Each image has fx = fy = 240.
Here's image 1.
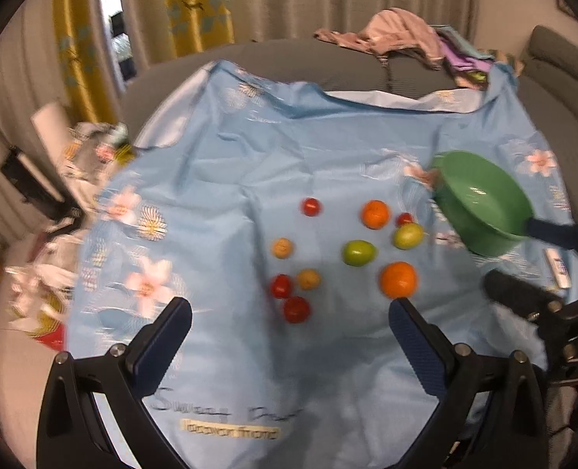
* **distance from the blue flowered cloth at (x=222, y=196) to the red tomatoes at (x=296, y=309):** 20.3 cm.
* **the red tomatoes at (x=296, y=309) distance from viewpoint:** 24.1 cm.
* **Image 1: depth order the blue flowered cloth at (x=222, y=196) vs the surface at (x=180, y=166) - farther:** The surface at (x=180, y=166).
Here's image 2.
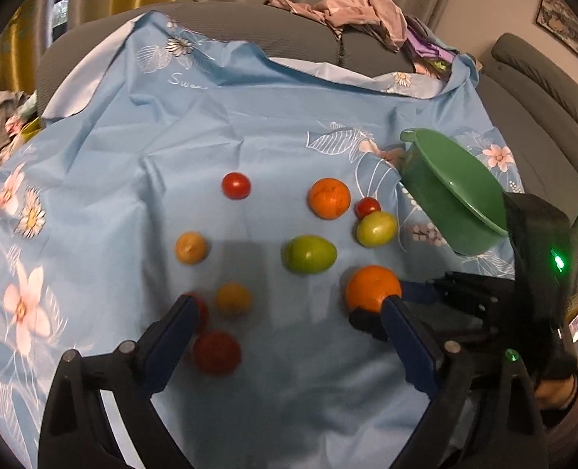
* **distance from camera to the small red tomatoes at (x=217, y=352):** 12.8 cm.
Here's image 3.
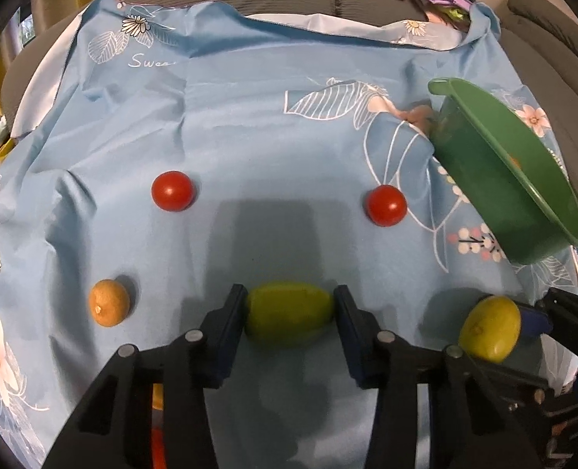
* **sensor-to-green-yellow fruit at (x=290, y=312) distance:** 9.6 cm.
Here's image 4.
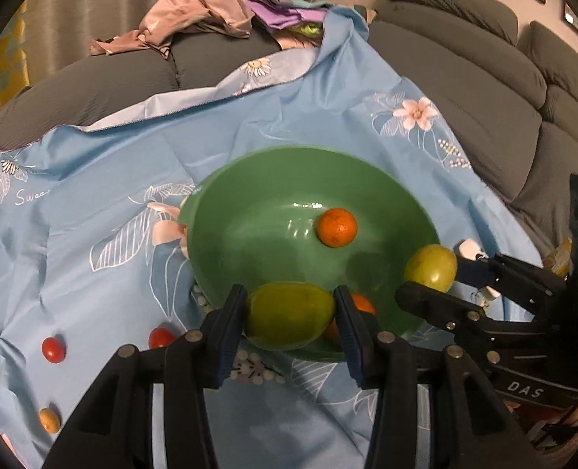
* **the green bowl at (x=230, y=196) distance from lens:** 21.4 cm.
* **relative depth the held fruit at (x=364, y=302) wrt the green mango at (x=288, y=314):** 7.8 cm.
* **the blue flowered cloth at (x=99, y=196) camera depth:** 26.1 cm.
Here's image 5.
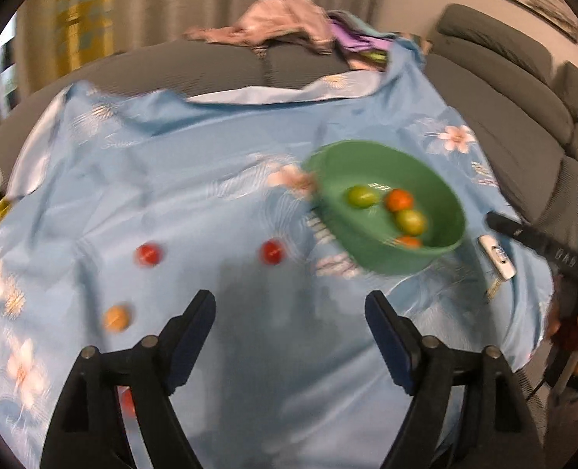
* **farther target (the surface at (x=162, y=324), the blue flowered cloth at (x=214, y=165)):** The blue flowered cloth at (x=214, y=165).
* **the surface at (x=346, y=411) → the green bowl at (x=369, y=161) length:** 32.9 cm.
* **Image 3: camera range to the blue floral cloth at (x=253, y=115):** 16.7 cm.
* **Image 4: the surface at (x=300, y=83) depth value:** 45.9 cm.
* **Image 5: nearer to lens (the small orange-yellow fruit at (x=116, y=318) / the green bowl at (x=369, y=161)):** The small orange-yellow fruit.
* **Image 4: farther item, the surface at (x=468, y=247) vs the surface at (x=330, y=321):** The surface at (x=468, y=247).
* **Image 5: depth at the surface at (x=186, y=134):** 43.0 cm.
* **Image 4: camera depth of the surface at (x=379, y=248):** 24.6 cm.
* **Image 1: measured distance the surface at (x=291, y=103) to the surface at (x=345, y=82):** 17.3 cm.
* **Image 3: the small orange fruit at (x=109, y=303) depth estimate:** 9.5 cm.
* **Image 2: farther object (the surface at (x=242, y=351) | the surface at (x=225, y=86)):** The surface at (x=225, y=86).
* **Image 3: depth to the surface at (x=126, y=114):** 16.0 cm.
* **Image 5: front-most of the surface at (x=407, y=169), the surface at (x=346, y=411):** The surface at (x=346, y=411).
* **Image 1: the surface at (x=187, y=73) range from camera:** 46.1 cm.
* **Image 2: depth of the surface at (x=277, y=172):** 26.4 cm.
